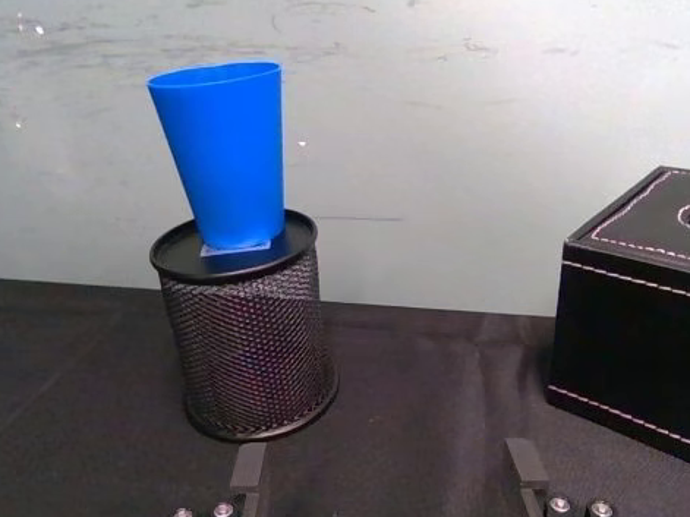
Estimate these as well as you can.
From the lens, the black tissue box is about 9.5 inches away.
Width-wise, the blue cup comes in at 2.0 inches.
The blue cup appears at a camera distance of 9.8 inches.
